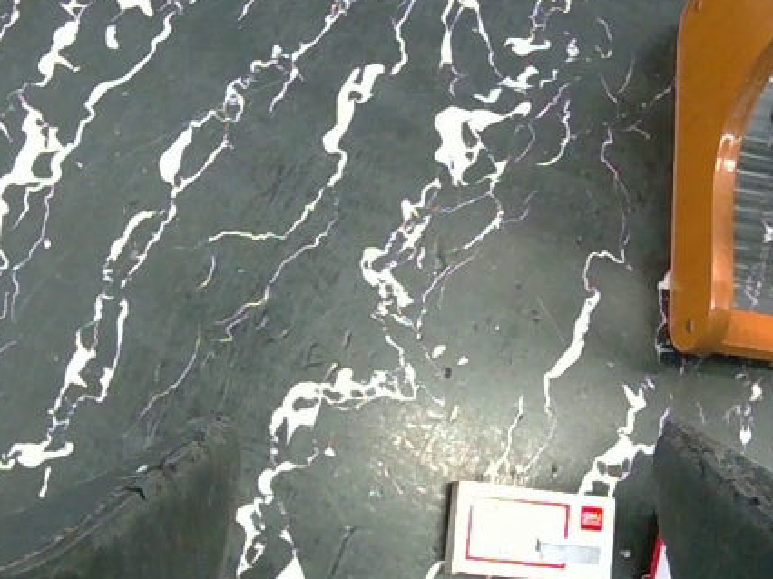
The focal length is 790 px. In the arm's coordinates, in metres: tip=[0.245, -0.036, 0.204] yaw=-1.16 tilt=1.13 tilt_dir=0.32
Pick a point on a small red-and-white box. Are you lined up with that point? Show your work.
Small red-and-white box: at (525, 534)
Spot straight below the gripper: (362, 495)
Error right in the picture ≈ 0.066 m
Error up in the picture ≈ -0.016 m
Picture right, in the arm's axes = (cos(yaw), sin(yaw)) = (cos(-1.16), sin(-1.16)) = (0.399, -0.917)
Picture up, in the arm's axes = (-sin(yaw), cos(yaw)) = (0.917, 0.399)
Move = error right × picture right + error up × picture up = 0.066 × (0.399, -0.917) + (-0.016) × (0.917, 0.399) = (0.012, -0.067) m
New position = tip + move = (0.245, -0.036) + (0.012, -0.067) = (0.257, -0.103) m
Distance to move = √(0.012² + (-0.067)²) = 0.068 m
Lined up (within 0.02 m)? 0.068 ≥ 0.02, so no
